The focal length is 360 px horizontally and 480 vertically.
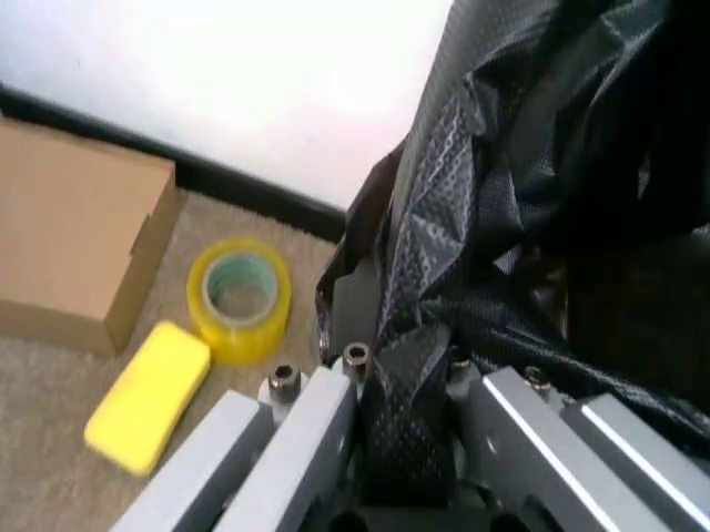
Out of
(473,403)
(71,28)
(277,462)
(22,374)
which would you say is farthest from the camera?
(71,28)

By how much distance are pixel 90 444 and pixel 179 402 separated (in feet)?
0.252

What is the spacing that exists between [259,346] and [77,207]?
0.237 m

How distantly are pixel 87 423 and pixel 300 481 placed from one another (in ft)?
1.278

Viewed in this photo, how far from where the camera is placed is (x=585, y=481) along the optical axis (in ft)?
0.198

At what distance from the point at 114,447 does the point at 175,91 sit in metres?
0.319

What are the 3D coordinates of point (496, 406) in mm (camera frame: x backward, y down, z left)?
(-79, 23, -32)

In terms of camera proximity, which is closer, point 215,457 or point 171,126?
point 215,457

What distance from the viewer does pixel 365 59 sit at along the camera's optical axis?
0.396m

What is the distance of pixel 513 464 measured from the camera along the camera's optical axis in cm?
7.5

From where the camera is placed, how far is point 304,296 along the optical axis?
19.50 inches

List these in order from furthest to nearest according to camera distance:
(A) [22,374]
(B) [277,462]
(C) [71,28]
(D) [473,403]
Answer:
(C) [71,28] > (A) [22,374] > (D) [473,403] > (B) [277,462]

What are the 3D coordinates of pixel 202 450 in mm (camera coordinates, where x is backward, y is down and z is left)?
(-70, 27, 29)

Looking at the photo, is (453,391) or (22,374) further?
(22,374)

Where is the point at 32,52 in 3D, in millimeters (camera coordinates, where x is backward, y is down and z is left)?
(-451, -206, 405)

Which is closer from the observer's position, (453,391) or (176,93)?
(453,391)

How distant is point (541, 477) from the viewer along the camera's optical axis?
66 millimetres

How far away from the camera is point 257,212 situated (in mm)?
539

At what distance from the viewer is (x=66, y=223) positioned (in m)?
0.390

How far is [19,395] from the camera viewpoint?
0.345 metres

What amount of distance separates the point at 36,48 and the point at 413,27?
1.532 ft

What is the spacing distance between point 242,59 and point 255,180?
13.1cm

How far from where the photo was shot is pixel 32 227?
375mm
